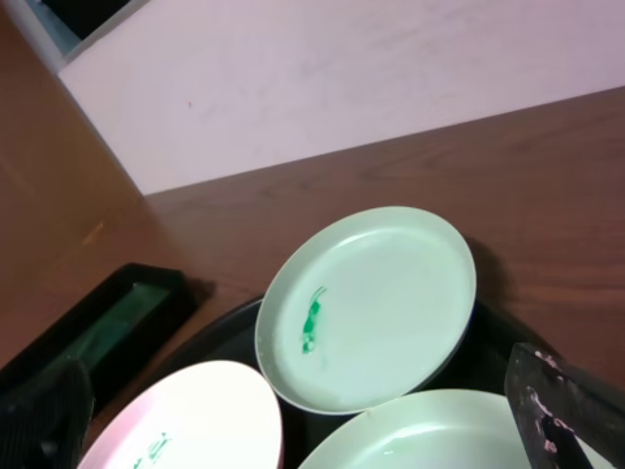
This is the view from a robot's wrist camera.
Compared to the point at (406, 103), how much farther from the lens is the point at (147, 56) (centimetres)? Tell me briefly. Looks like 16.6 cm.
Which one is closer to the lens, the point at (518, 352) or the point at (492, 429), in this image? Answer in a sentence. That would be the point at (518, 352).
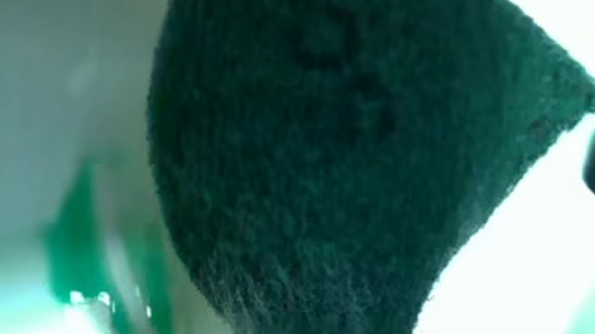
Which one is closer to the lens, the point at (91, 207) or the point at (202, 229), in this image? Answer in a sentence. That would be the point at (202, 229).
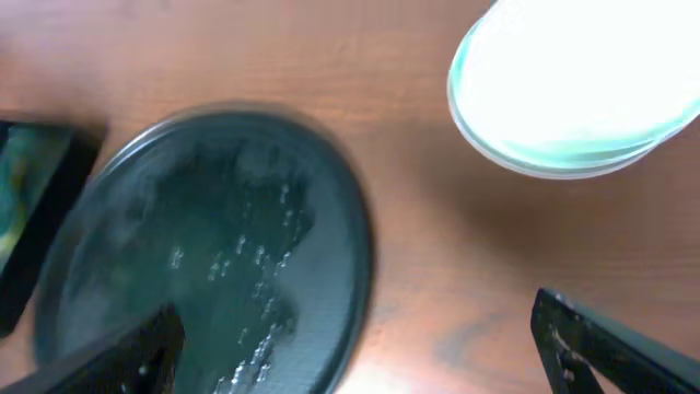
Which one is closer to the lens, the point at (691, 134) or the point at (150, 30), in this image? Answer in a sentence. That would be the point at (691, 134).
